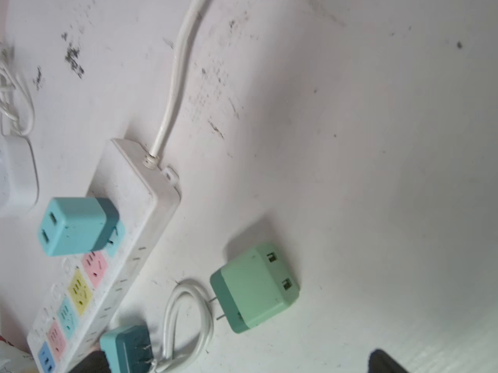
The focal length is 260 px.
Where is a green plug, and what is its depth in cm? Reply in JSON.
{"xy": [255, 286], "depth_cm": 16.0}
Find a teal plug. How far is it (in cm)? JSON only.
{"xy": [78, 225], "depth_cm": 19.5}
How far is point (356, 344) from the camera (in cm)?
15.6
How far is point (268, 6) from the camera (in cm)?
17.4
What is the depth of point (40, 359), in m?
0.324
